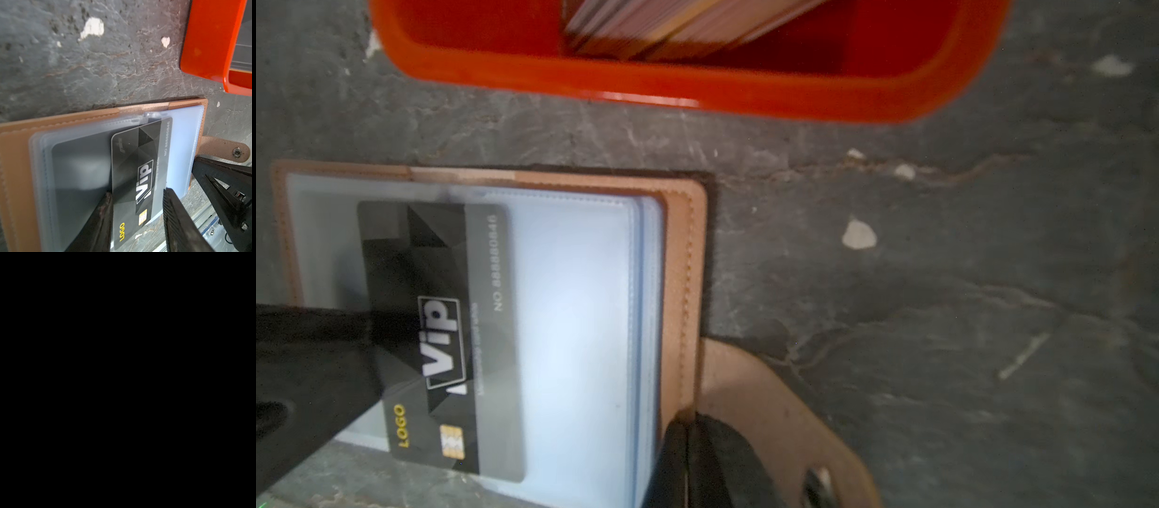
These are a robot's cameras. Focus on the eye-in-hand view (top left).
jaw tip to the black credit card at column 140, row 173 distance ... 1.6 cm.
